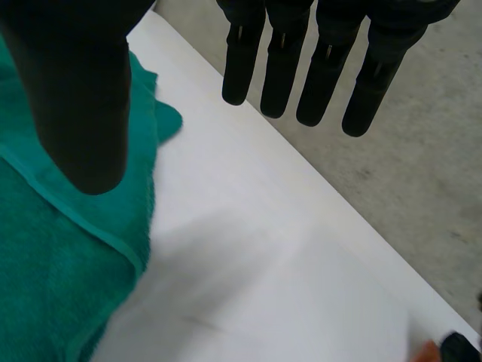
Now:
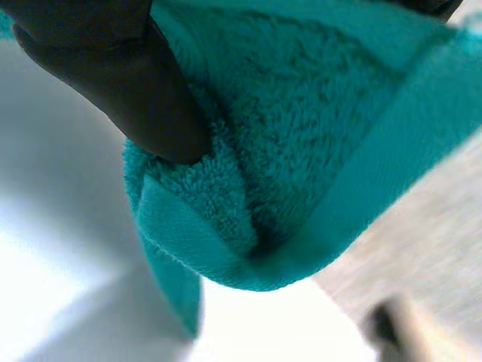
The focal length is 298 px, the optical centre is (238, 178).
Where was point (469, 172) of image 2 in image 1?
out of view
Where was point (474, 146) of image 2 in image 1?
out of view
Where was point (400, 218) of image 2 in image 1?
out of view
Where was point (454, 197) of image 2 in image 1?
out of view
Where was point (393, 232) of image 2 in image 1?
out of view
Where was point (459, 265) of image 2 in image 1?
out of view
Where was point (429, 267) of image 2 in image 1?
out of view
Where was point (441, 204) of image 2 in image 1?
out of view
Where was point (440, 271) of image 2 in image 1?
out of view
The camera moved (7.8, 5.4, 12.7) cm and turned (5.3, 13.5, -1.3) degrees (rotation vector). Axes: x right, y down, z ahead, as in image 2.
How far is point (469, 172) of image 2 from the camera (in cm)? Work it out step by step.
Same point in image 1: out of view, so can't triangulate
Depth ~ 44.6 cm
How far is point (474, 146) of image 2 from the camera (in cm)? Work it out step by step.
Same point in image 1: out of view, so can't triangulate
Depth ~ 44.1 cm
